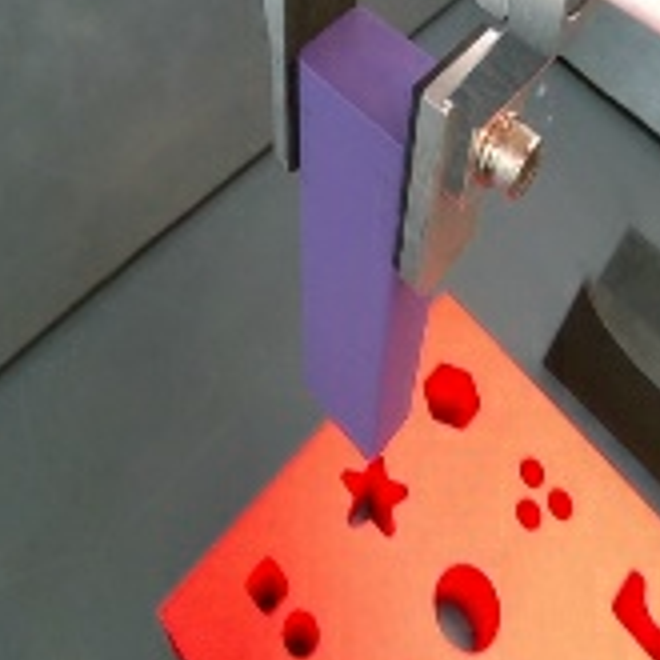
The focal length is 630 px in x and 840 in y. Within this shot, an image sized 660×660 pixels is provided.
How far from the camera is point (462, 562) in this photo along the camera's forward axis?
33.3cm

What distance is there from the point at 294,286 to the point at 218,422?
9.8cm

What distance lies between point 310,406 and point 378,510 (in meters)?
0.074

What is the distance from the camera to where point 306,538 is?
330 mm

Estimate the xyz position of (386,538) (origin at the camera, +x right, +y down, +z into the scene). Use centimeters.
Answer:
(3.0, 8.3, 33.4)

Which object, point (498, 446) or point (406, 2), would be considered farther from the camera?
point (406, 2)

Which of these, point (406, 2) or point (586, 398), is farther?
point (406, 2)

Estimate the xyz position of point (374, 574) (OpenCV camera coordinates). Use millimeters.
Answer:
(23, 95, 326)

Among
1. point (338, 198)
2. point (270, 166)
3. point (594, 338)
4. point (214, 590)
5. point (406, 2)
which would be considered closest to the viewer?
point (338, 198)

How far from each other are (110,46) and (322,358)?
313 millimetres

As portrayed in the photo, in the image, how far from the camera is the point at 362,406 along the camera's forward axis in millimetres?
195

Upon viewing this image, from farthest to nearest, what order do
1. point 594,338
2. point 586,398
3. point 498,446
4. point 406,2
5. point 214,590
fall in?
point 406,2 → point 586,398 → point 594,338 → point 498,446 → point 214,590

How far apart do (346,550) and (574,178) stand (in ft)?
1.108

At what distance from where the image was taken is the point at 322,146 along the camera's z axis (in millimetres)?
148

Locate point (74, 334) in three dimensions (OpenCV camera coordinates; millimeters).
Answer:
(-176, 2, 429)

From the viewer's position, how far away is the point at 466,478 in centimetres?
35.3

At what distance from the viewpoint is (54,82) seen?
0.409 metres

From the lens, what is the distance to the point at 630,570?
13.33 inches

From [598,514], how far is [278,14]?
0.980 ft

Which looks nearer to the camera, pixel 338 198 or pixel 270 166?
pixel 338 198

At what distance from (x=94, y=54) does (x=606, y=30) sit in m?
0.441

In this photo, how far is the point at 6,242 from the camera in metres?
0.400

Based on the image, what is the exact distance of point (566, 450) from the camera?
365mm
